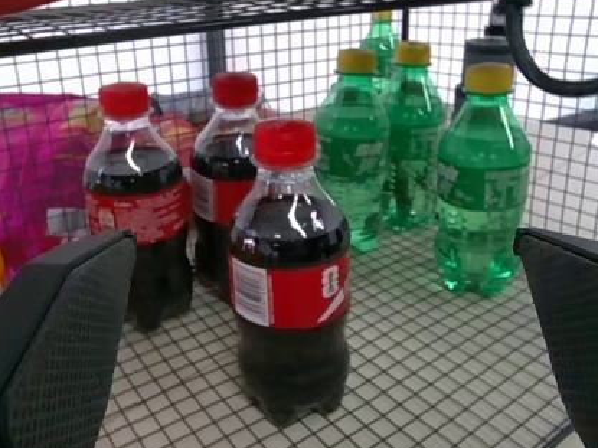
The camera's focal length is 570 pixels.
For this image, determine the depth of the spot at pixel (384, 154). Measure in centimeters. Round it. 42
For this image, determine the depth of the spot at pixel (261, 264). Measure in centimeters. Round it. 26
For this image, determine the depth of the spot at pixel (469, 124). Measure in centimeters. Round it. 37
